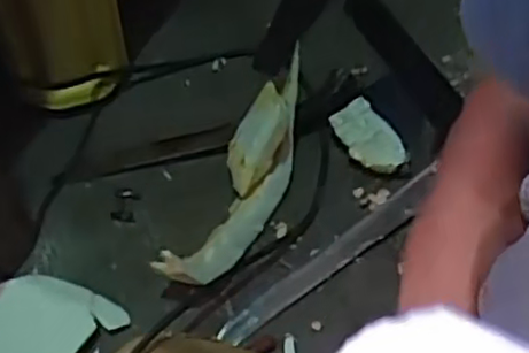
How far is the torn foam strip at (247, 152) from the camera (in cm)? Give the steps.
Edges: (300, 50), (159, 274)
Physical size ≈ 22.9 cm
Apparent size = sqrt((300 - 159)^2 + (274 - 50)^2) = 265 px
Focal length ≈ 780 px
Distance = focal length * physical size / apparent size = 780 * 22.9 / 265 = 67.4 cm
